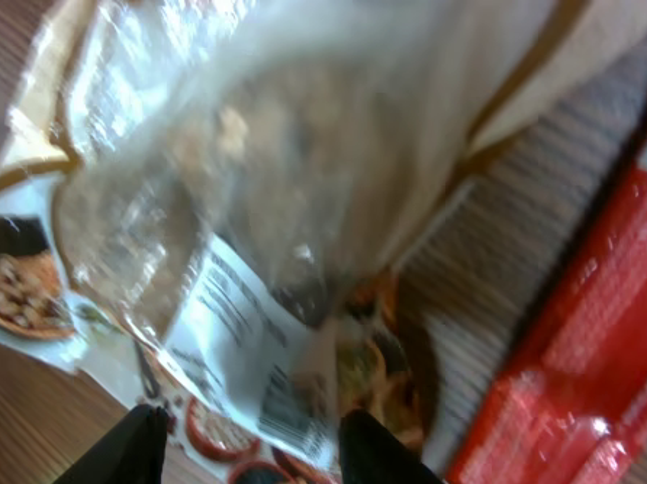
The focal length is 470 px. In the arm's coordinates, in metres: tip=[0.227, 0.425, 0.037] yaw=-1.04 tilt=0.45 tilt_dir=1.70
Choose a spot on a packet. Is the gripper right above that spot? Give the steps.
Packet: pixel (618, 345)
Spot straight below the gripper: (267, 415)
Error right in the image ≈ 0.065 m
Error up in the image ≈ 0.018 m
Image right, in the arm's axes = (cos(yaw), sin(yaw)) = (cos(-1.04), sin(-1.04)) = (0.506, -0.862)
Image up, in the arm's axes = (-sin(yaw), cos(yaw)) = (0.862, 0.506)
Move = error right · image right + error up · image up = 0.065 · (0.506, -0.862) + 0.018 · (0.862, 0.506) = (0.048, -0.047) m
New position = tip + move = (0.227, 0.425) + (0.048, -0.047) = (0.275, 0.378) m
Distance to move = √(0.048² + (-0.047)²) = 0.067 m
Lined up (within 0.02 m)? 0.067 ≥ 0.02, so no
